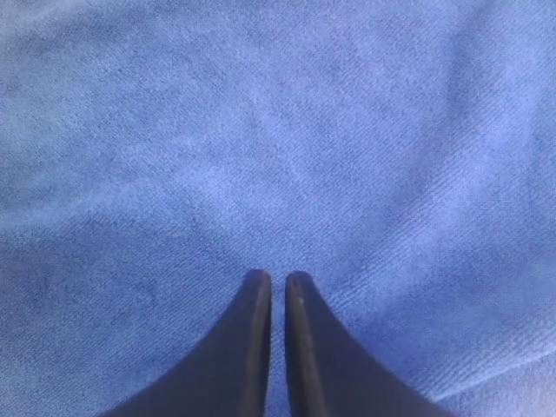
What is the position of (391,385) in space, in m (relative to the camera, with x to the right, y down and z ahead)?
(0.018, 0.031, 0.068)

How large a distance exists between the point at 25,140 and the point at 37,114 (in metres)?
0.013

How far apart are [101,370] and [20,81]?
0.130 meters

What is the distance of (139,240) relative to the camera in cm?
17.7

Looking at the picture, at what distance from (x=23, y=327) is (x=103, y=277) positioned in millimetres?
45

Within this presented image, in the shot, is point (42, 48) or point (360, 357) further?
point (42, 48)

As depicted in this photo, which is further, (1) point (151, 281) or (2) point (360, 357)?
(1) point (151, 281)

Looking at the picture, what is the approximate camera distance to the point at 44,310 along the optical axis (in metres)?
0.187

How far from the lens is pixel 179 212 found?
173 mm

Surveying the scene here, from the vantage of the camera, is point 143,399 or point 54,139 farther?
point 54,139

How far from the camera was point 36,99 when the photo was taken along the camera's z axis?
0.190m

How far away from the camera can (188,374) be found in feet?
0.226

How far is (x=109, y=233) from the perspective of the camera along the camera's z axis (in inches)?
7.09

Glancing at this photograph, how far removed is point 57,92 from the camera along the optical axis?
18.8cm

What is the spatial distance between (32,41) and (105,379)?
14.9 centimetres

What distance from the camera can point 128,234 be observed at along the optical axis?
0.585 feet

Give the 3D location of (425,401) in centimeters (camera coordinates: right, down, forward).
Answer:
(2.2, 3.1, 6.4)

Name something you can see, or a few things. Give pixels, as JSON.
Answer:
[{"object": "blue towel", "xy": [278, 130]}]
